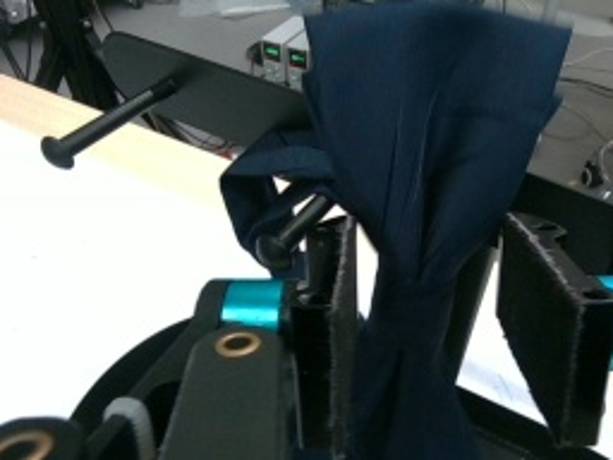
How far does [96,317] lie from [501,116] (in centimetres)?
29.3

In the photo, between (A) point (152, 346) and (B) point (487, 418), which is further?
(A) point (152, 346)

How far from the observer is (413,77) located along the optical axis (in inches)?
3.86

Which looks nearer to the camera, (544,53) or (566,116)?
(544,53)

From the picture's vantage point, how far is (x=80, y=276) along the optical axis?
0.35 m

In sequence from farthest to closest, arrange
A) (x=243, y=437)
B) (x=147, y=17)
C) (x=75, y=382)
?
(x=147, y=17), (x=75, y=382), (x=243, y=437)

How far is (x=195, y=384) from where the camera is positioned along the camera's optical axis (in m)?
0.06

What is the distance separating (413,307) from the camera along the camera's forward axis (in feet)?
0.36

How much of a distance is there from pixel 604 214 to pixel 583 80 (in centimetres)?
208.9

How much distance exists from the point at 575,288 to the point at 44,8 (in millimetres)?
1438

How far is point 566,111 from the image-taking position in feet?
5.62

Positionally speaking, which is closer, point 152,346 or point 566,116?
point 152,346

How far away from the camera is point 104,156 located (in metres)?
0.48

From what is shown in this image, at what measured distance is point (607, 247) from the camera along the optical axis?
10.9 centimetres

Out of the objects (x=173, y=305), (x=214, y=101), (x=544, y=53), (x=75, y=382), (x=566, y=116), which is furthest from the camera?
(x=566, y=116)

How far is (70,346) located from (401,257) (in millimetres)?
269

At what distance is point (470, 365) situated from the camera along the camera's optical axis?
0.28 metres

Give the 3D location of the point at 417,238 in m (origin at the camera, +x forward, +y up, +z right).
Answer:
(0.101, -0.002, 0.022)

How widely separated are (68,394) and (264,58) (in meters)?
1.64

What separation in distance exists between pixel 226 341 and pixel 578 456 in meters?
0.22

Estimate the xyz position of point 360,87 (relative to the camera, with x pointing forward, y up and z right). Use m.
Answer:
(0.101, 0.028, 0.011)

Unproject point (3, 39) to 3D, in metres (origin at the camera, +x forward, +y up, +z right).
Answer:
(1.195, 0.402, -0.633)

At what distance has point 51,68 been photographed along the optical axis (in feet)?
4.49
